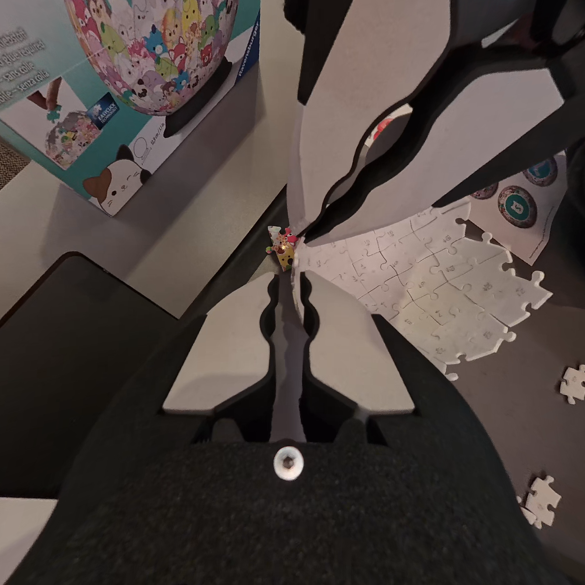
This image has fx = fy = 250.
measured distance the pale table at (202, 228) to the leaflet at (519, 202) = 0.306 m.
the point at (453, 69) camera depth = 0.071 m.
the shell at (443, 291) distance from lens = 0.182 m.
